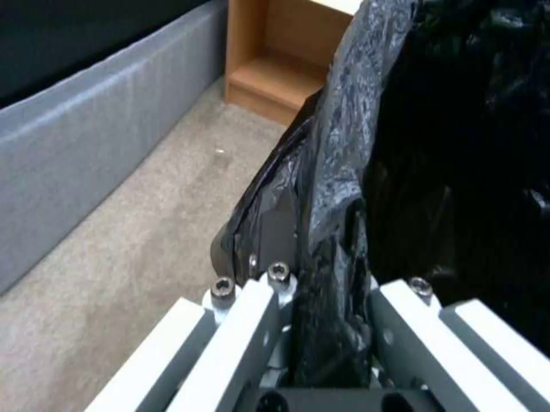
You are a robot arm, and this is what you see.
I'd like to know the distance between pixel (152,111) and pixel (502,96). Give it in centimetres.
61.9
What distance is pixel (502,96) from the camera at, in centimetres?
17.2
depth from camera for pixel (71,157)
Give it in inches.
18.0
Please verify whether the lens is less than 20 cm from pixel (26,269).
nope
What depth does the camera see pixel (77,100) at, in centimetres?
44.0
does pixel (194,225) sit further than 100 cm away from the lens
nope
